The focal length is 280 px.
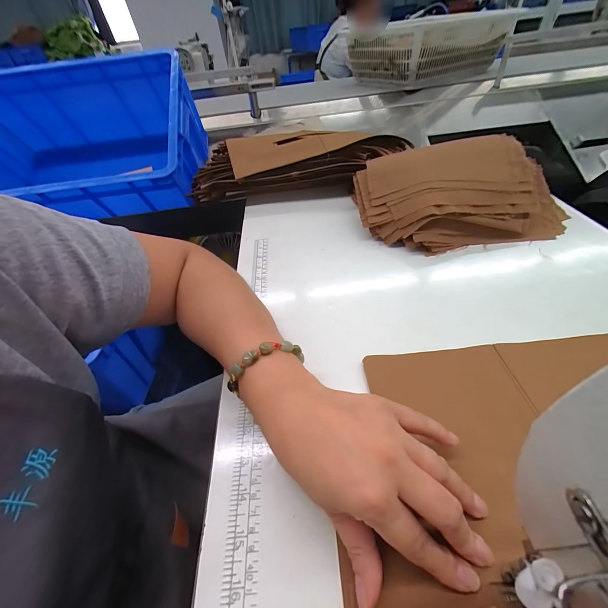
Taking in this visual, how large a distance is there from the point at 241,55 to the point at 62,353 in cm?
169.5

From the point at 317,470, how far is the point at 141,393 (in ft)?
2.063

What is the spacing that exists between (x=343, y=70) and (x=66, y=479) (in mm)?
1992

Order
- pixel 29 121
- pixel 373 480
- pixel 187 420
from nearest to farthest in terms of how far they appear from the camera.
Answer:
pixel 373 480 < pixel 187 420 < pixel 29 121

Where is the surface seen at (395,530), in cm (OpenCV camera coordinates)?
(5.2, 12.8, 15.6)

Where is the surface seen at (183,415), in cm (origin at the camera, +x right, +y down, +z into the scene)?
(-16.6, 15.3, 37.8)

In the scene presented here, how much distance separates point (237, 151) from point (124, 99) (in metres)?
0.396

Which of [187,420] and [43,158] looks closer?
[187,420]

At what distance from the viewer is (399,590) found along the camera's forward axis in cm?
17.1

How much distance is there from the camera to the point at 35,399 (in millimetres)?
187

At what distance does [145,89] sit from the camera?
25.23 inches

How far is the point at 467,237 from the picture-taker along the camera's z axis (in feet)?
1.296

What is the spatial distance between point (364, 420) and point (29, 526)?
22.0 centimetres

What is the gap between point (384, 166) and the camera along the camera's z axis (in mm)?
442

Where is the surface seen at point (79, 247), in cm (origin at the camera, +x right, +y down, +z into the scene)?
(-17.9, -4.5, 22.0)

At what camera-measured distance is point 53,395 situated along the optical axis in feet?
0.648

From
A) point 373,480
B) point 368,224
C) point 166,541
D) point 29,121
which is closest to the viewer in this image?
point 373,480

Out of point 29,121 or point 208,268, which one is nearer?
point 208,268

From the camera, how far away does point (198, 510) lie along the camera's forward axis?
32.4cm

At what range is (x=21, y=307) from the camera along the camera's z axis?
18.8 centimetres

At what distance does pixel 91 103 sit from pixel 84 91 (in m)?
0.036

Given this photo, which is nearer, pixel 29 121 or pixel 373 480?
pixel 373 480

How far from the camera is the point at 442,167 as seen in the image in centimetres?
39.4
